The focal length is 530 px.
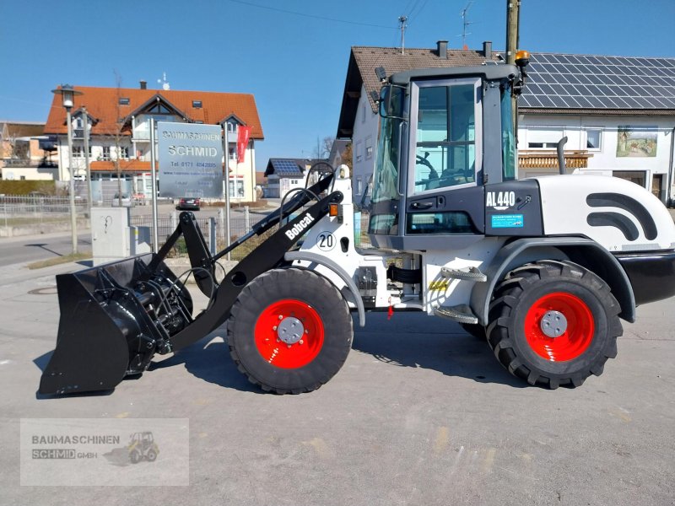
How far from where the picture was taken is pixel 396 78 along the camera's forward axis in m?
4.68

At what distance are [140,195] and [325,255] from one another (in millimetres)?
40566

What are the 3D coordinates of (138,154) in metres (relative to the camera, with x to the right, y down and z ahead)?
(-16.61, -8.22, 44.56)

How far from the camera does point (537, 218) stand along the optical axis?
15.3 ft

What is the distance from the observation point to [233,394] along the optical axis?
4582 mm

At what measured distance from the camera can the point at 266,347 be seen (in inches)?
180

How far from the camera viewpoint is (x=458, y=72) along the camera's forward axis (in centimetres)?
461

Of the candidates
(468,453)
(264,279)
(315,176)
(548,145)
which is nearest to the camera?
(468,453)

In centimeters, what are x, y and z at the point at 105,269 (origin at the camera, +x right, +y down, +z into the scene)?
(-208, 15, 476)

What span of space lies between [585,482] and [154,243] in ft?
31.8

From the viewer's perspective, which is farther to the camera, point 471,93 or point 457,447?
point 471,93

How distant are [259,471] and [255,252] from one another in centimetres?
211

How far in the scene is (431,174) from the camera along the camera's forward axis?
479cm

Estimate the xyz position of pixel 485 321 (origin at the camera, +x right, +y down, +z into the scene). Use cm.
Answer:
(125, 58, 451)

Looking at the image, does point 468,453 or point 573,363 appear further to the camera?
point 573,363

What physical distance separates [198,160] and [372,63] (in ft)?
59.6

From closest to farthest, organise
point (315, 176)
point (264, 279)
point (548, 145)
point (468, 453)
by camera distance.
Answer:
point (468, 453)
point (264, 279)
point (315, 176)
point (548, 145)

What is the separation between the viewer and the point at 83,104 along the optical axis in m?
47.7

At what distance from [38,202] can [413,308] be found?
24530 mm

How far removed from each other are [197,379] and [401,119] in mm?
3025

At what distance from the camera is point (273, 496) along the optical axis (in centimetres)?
305

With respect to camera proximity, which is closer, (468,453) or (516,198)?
(468,453)

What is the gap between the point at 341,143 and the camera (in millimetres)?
27922
